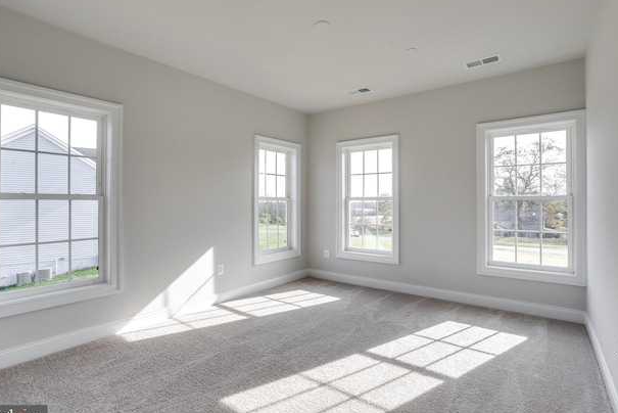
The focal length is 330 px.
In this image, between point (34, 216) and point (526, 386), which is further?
point (34, 216)

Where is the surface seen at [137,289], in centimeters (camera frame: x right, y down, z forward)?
(-173, 84, 330)

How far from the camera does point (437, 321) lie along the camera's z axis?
353 centimetres

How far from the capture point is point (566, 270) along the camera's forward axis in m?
3.61

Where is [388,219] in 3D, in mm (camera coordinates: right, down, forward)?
(1165, 188, 4882)

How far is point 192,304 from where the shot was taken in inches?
151

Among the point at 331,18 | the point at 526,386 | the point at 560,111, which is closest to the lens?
the point at 526,386

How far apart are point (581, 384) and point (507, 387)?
54cm

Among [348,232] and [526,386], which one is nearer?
[526,386]

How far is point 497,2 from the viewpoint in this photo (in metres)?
2.52

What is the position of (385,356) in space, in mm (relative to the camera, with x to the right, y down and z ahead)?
(630, 1233, 2734)

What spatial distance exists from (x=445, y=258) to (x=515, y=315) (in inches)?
37.8

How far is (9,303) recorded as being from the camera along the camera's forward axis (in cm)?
251

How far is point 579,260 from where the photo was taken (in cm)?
347

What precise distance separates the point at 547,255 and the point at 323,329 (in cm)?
262

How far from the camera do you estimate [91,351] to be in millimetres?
2762

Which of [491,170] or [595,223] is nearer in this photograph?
[595,223]

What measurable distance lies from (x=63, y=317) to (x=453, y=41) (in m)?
4.23

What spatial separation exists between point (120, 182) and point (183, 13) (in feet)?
5.31

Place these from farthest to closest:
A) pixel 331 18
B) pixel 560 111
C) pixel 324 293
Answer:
pixel 324 293
pixel 560 111
pixel 331 18

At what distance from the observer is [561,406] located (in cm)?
207

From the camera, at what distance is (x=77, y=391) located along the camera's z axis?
2.19 meters

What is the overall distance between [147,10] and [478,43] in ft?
9.49
